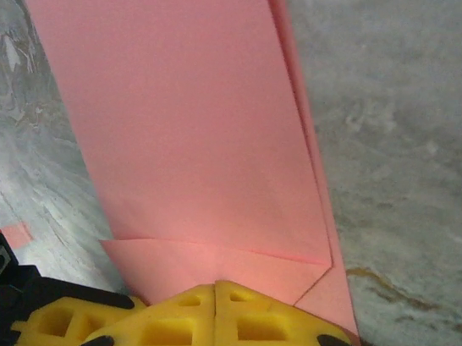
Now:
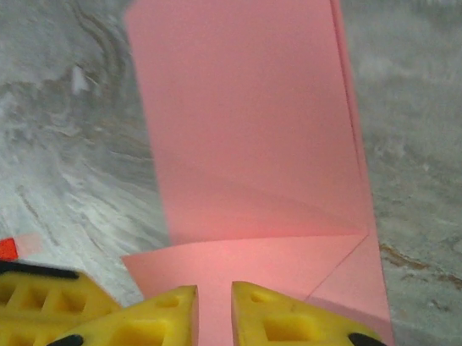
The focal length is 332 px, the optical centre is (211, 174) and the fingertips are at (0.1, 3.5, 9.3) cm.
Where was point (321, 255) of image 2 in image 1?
[295, 274]
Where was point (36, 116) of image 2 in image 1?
out of view
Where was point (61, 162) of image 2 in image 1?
[17, 150]
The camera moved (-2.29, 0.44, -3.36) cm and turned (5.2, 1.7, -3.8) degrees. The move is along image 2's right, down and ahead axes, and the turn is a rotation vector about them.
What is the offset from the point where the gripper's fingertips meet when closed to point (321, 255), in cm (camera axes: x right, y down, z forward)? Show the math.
Match in image 1: (295, 274)
Lens distortion: small
With the camera's turn undone = (295, 274) rotated by (-5.2, -1.7, 3.8) degrees = (279, 312)
Parallax in y = 312 − 255 = 57 px
Pixels from centre = 312 − 174 = 138 px
Depth = (focal length × move down − pixels from centre × move ahead) ÷ parallax = (332 × 0.44 − 138 × (-3.36)) ÷ 57 = (146.08 − (-463.68)) ÷ 57 = 609.76 ÷ 57 = 10.7 cm
Right of the camera = (x − centre x) × depth ÷ focal length = (321 − 211) × 10.7 ÷ 332 = 3.5 cm
Down from the camera = (y − centre y) × depth ÷ focal length = (255 − 174) × 10.7 ÷ 332 = 2.6 cm
Offset = (right, down, depth) − fingertips = (3.5, 2.6, 10.7) − (0.1, 3.5, 9.3) = (3.4, -0.9, 1.4) cm
If I closed now, would that point be between the fingertips? no
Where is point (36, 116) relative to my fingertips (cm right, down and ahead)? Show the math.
Match in image 1: out of view, so can't triangulate
Depth ≈ 28.5 cm
Right of the camera ≈ -15.2 cm
Down from the camera ≈ -5.1 cm
Offset = (right, down, depth) − fingertips = (-15.2, -5.1, 28.5) − (0.1, 3.5, 9.3) = (-15.3, -8.6, 19.2) cm
If I closed now, would that point be between the fingertips? no
